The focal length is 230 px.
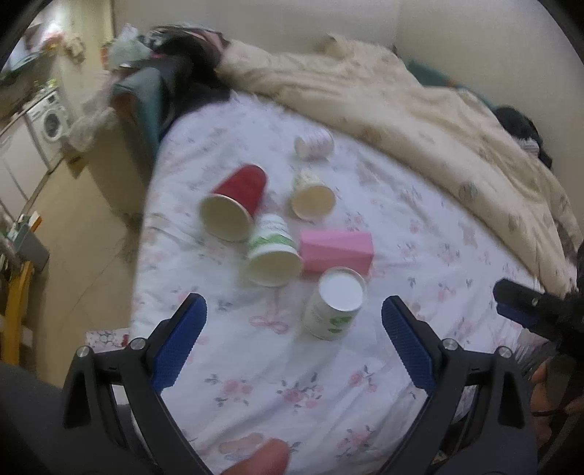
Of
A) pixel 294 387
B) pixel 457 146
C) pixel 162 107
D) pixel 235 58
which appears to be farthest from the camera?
pixel 235 58

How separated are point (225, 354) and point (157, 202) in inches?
11.32

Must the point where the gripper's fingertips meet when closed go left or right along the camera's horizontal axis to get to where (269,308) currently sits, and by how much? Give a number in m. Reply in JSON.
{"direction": "left", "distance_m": 0.032}

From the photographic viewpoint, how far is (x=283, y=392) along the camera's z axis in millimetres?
211

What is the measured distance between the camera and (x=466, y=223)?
15.66 inches

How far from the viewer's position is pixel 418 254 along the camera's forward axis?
359 mm

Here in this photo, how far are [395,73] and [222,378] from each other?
54.35 inches

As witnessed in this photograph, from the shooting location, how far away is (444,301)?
0.977 ft

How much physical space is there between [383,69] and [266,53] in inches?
25.26

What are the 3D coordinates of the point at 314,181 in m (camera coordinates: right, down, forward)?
(0.033, -0.083, 0.348)

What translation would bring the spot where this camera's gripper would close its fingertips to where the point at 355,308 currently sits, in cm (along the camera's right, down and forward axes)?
(6.3, 4.0, 8.4)

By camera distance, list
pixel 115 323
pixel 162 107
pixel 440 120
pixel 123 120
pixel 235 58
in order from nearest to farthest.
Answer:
pixel 123 120 → pixel 162 107 → pixel 440 120 → pixel 115 323 → pixel 235 58

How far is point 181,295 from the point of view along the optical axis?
272mm

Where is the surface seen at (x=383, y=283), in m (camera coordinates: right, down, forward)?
(0.137, 0.075, 0.320)

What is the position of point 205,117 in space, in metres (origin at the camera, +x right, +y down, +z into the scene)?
(-0.264, -0.351, 0.574)

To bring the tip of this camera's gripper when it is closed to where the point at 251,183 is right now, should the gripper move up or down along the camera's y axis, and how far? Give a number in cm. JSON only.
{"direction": "up", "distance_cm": 11.4}

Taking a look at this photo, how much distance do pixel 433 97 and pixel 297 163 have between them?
759mm

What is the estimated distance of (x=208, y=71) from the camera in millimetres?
816

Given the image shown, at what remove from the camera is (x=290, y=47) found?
3.762 ft

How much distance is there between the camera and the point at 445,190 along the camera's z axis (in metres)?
0.456

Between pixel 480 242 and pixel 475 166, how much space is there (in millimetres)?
224

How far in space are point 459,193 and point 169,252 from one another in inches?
23.72

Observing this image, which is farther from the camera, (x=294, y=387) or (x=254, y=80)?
(x=254, y=80)

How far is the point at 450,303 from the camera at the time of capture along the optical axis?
0.294 m

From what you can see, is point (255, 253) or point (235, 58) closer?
point (255, 253)

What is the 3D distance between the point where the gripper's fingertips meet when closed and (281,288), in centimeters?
17.8

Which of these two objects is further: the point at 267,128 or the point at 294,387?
the point at 267,128
